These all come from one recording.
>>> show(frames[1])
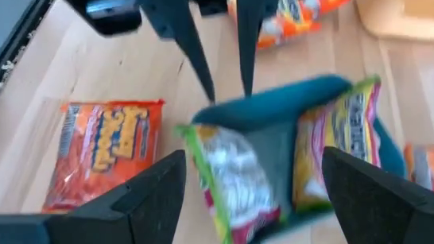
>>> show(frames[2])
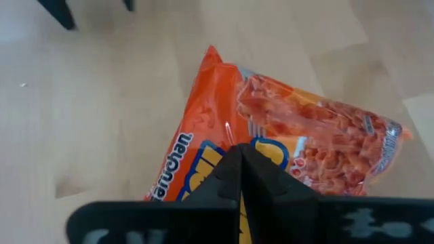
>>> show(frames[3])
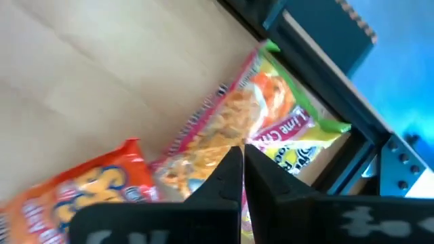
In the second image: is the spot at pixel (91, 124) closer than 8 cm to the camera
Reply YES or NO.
NO

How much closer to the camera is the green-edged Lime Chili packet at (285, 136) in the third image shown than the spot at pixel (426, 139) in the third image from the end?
18 cm

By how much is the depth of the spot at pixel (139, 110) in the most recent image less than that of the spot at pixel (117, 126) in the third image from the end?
13 cm

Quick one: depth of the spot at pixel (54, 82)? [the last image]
15 cm

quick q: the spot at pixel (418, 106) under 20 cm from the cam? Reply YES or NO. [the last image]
NO

